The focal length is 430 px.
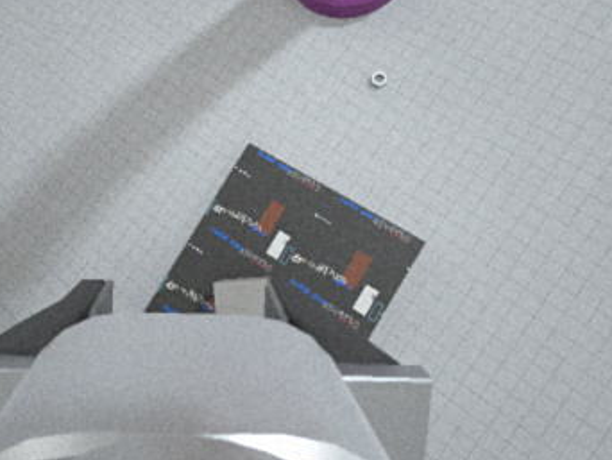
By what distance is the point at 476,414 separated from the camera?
303mm

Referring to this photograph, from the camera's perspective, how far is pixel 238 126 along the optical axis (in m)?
0.306

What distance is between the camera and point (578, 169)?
30.9 centimetres

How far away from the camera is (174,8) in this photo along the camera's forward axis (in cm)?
30.8

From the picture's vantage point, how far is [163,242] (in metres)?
0.302

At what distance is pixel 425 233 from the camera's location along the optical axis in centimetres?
30.6

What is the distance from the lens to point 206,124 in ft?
1.002

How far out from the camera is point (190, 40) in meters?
0.307
